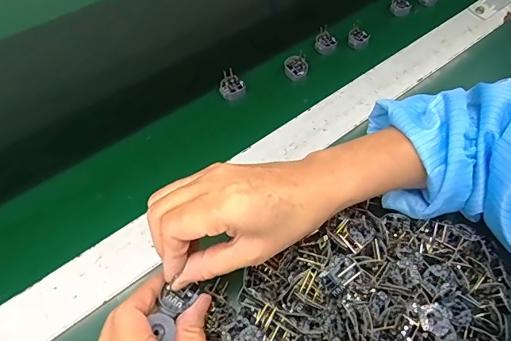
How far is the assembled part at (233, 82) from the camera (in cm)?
46.4
